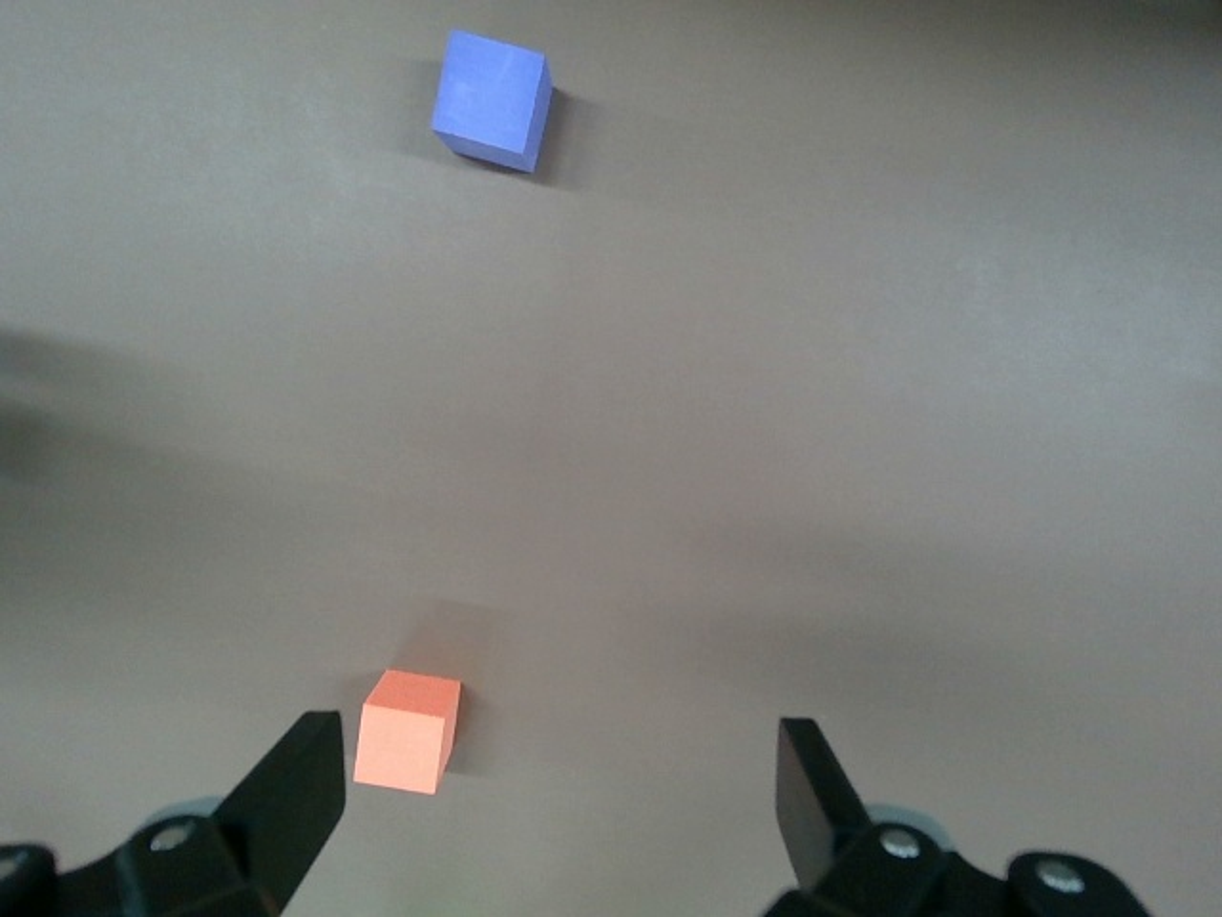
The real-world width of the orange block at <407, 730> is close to 7 centimeters.
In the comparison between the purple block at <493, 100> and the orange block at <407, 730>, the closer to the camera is the purple block.
